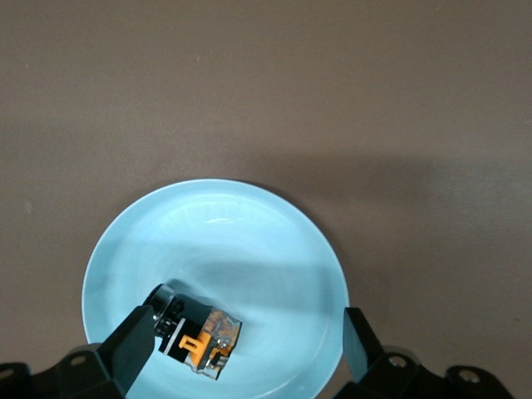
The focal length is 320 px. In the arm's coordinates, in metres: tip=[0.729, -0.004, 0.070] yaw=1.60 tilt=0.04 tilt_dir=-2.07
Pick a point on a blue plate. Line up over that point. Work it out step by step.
Blue plate: pixel (237, 248)
Spot straight below the gripper: (257, 282)
Offset right in the image ≈ -0.014 m
Offset up in the image ≈ 0.025 m
Image right, in the arm's axes = (cos(yaw), sin(yaw)) = (cos(1.60), sin(1.60)) = (-0.029, 1.000)
Image up, in the arm's axes = (-sin(yaw), cos(yaw)) = (-1.000, -0.029)
Move = offset right * image right + offset up * image up = -0.014 * (-0.029, 1.000) + 0.025 * (-1.000, -0.029) = (-0.025, -0.015) m
Target = tip + move = (0.729, -0.004) + (-0.025, -0.015) = (0.704, -0.019) m
Distance to move = sqrt((-0.025)^2 + (-0.015)^2) = 0.029 m
Lined up before moving (within 0.02 m)? 0.029 >= 0.02, so no
